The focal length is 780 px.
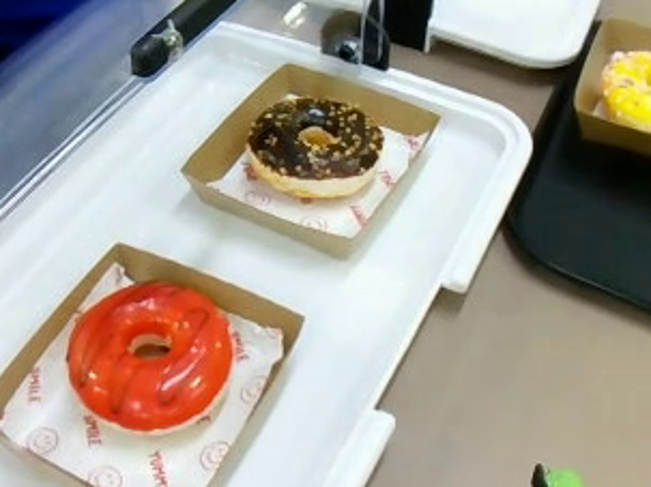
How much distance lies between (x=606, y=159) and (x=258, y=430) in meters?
0.35

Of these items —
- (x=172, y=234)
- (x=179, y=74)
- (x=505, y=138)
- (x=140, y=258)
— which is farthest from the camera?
(x=179, y=74)

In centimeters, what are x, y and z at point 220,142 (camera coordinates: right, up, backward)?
(-7.2, 7.0, -53.4)

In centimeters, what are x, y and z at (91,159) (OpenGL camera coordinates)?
(-17.2, 6.3, -55.7)

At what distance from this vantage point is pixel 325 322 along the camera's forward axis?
46.7cm

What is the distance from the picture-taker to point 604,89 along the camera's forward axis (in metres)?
0.56

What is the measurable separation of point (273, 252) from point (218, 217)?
4.9cm

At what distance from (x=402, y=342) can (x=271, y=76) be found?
242 millimetres

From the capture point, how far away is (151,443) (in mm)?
403

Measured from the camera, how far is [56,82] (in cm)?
31.7

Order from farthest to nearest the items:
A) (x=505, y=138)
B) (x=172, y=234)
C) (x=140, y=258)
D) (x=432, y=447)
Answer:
1. (x=505, y=138)
2. (x=172, y=234)
3. (x=140, y=258)
4. (x=432, y=447)

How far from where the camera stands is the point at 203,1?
328 millimetres

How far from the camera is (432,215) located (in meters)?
0.53

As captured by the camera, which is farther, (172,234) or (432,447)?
(172,234)

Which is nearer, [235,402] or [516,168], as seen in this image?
[235,402]

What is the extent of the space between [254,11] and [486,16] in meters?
0.22

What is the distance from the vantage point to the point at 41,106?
304 millimetres

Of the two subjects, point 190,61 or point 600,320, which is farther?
point 190,61

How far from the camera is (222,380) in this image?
41.3 centimetres

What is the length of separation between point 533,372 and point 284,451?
15.6cm

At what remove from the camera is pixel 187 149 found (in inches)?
22.31

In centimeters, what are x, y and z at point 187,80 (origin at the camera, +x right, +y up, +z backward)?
(-11.0, 13.3, -61.8)

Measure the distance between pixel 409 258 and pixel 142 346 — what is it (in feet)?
0.60
